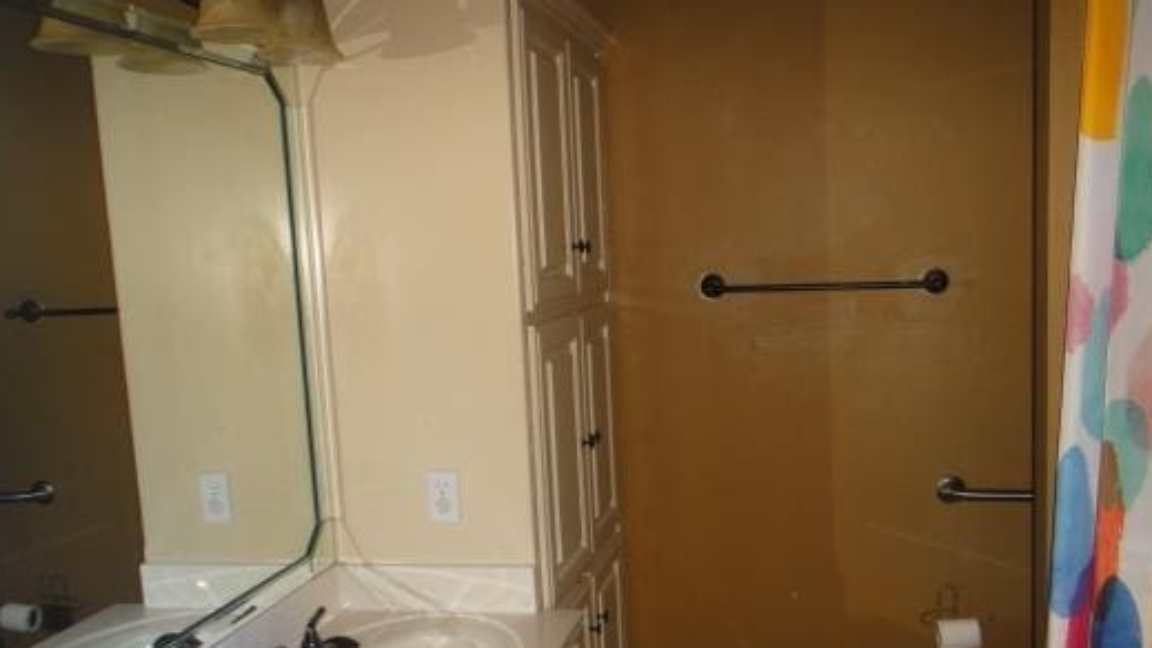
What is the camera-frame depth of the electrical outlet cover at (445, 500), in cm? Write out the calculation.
Edges: (441, 470), (444, 523)
True size parallel to the image plane ≈ 11.2 cm
Apparent size = √((444 - 441)² + (523 - 470)²) = 53 px
Focal length ≈ 910 px
Depth = focal length · true size / apparent size = 910 · 11.2 / 53 = 192.3 cm
